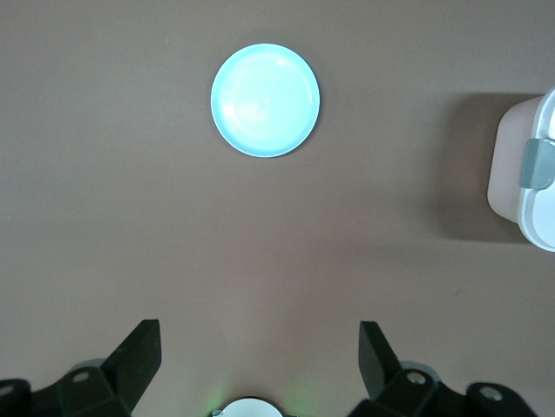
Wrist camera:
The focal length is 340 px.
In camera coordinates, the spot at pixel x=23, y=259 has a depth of 681 mm.
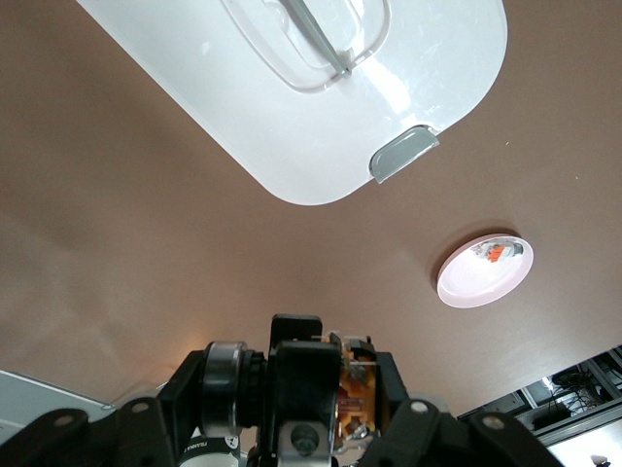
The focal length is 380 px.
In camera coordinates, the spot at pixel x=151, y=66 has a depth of 264 mm.
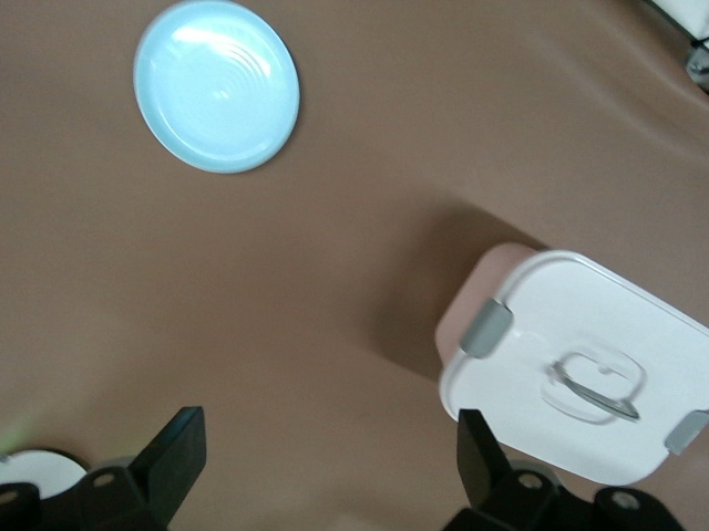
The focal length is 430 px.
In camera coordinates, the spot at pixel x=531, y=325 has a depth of 468 mm.
